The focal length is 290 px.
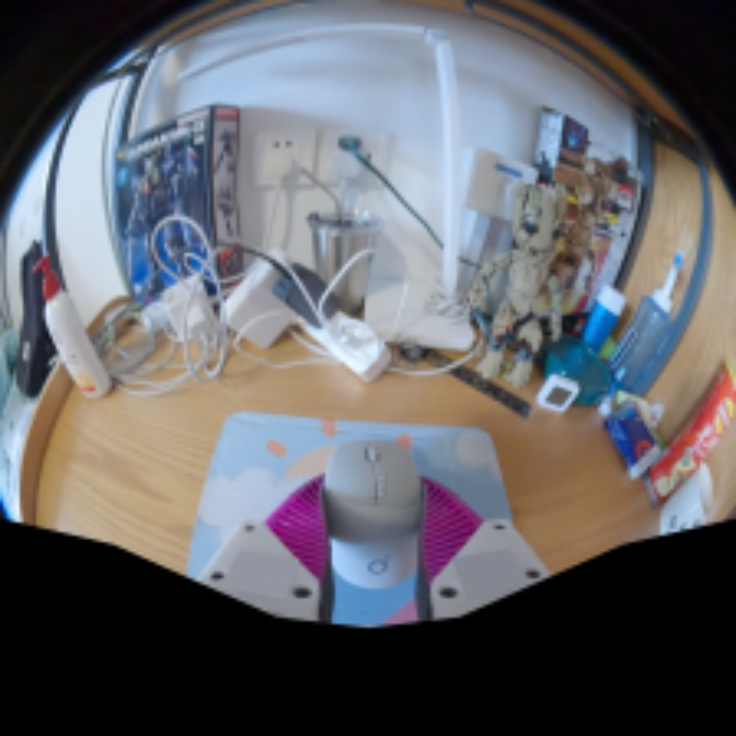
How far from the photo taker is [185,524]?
0.552ft

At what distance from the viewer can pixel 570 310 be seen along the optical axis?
1.208 ft

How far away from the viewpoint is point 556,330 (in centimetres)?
30.3

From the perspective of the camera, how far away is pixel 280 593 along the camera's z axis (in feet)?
0.195

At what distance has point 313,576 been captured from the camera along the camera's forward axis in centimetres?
6.9

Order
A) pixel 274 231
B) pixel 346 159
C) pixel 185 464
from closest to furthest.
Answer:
pixel 185 464, pixel 346 159, pixel 274 231

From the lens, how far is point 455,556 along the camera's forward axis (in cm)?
7.9

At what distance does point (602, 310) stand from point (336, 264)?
1.279 feet

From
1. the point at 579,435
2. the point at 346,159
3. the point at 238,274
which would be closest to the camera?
the point at 579,435

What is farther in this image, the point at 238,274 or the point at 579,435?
the point at 238,274

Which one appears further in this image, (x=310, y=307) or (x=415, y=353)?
(x=415, y=353)

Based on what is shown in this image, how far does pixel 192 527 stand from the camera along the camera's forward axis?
0.168 metres

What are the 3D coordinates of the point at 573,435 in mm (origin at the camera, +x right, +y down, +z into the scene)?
(242, 81, 269)

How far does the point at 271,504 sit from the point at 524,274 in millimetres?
353

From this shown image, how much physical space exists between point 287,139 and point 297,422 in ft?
1.149

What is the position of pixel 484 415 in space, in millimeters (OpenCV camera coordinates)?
(122, 51, 283)

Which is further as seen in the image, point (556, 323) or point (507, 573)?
point (556, 323)

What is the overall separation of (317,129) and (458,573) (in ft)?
1.408

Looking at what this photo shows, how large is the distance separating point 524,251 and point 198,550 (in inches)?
17.24

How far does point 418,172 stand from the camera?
311 millimetres

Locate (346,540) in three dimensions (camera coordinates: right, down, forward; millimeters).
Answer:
(-11, 84, 121)

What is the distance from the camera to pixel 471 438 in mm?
258

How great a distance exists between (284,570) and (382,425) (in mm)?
197
